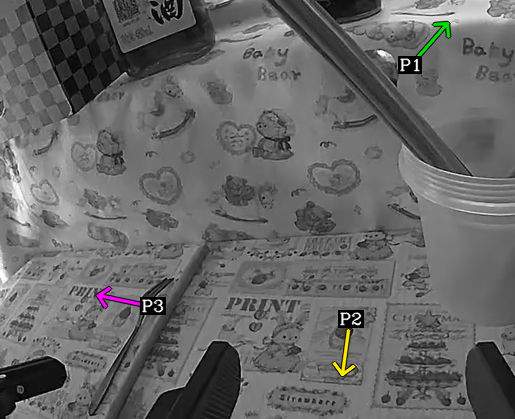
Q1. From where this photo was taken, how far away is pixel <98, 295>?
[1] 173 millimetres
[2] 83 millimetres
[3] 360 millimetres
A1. 3

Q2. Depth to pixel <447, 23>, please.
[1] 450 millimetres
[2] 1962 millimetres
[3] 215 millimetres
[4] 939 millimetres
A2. 3

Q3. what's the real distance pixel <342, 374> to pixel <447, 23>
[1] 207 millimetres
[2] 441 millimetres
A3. 1

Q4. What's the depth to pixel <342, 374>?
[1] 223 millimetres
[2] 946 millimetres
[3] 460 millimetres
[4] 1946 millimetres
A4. 1

